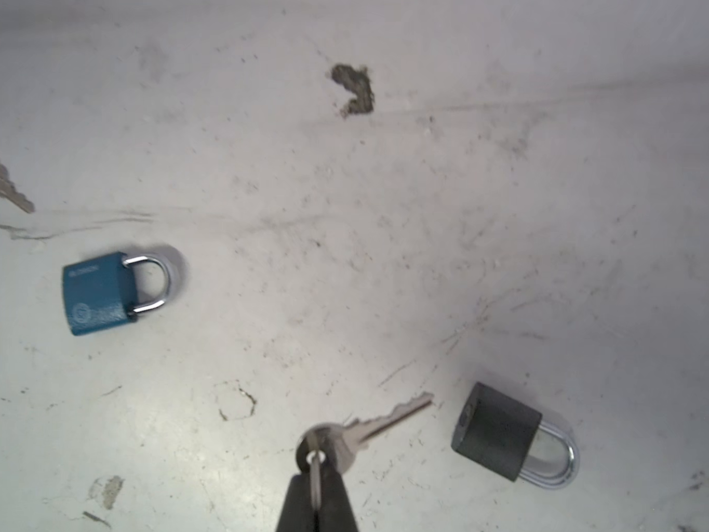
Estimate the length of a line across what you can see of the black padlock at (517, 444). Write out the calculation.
Actual size ~ 3.1 cm
Opposite edges: (502, 475), (535, 410)
Size in pixels = sqrt((535 - 502)**2 + (475 - 410)**2) = 73 px
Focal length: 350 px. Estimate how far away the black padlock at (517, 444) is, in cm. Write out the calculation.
Distance from the camera = focal length * actual size / size in pixels = 350 * 3.1 / 73 = 14.9 cm
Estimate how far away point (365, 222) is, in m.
0.183
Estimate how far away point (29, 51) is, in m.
0.222
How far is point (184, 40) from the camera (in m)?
0.205
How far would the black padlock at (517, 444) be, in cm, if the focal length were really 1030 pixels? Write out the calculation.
Distance from the camera = focal length * actual size / size in pixels = 1030 * 3.1 / 73 = 43.7 cm
